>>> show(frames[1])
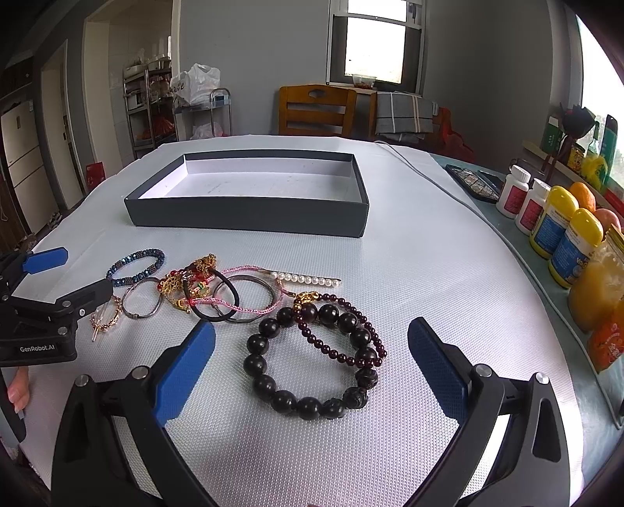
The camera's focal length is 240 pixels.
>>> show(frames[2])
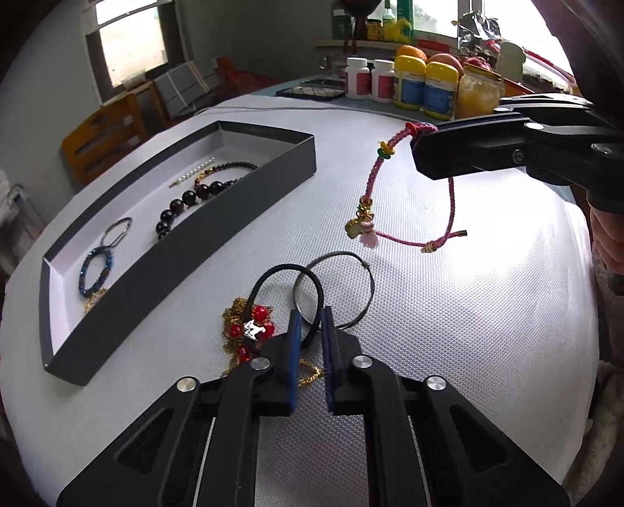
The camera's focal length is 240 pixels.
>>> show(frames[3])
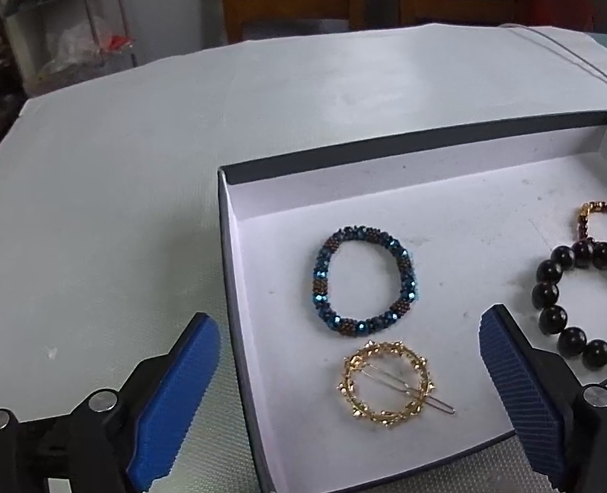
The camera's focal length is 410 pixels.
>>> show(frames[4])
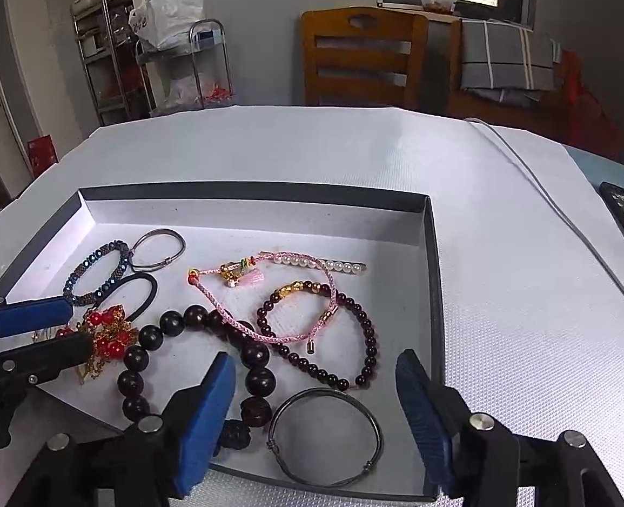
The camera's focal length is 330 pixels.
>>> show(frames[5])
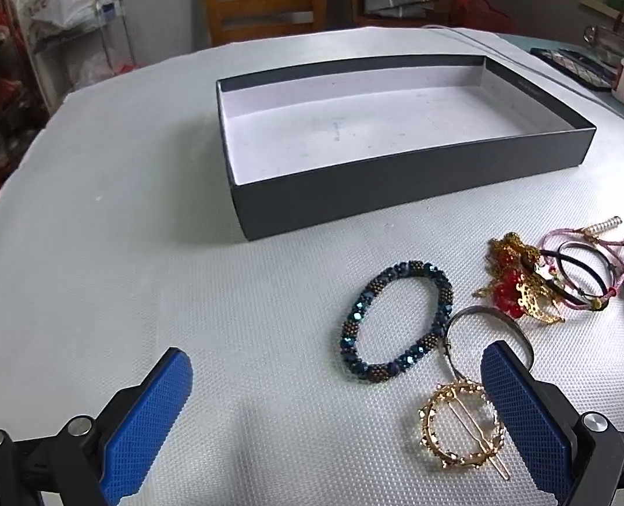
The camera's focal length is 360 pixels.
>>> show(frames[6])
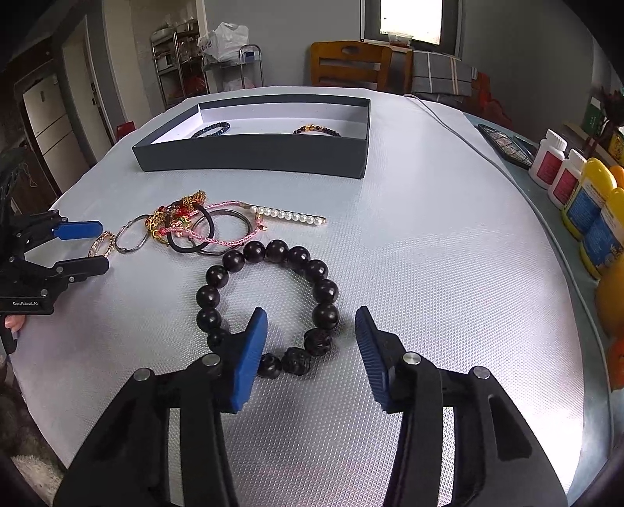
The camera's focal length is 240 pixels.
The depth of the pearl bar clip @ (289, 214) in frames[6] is 0.18 m.
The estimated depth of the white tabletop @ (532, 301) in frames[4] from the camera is 0.18 m.
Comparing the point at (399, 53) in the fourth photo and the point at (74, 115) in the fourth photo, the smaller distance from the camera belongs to the point at (399, 53) in the fourth photo.
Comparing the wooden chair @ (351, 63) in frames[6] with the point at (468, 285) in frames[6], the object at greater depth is the wooden chair @ (351, 63) in frames[6].
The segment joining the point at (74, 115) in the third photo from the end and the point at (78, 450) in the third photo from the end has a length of 2.60 m.
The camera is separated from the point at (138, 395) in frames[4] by 0.14 m.
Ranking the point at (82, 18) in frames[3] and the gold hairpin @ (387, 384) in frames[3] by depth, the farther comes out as the point at (82, 18) in frames[3].
